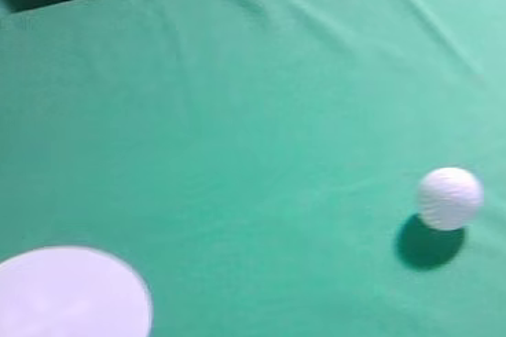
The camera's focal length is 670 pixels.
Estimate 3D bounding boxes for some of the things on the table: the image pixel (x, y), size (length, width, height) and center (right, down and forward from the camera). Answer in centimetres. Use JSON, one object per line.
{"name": "white ball", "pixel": [448, 198], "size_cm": [3.8, 2.5, 4.0], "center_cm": [12.5, 2.5, 42.9]}

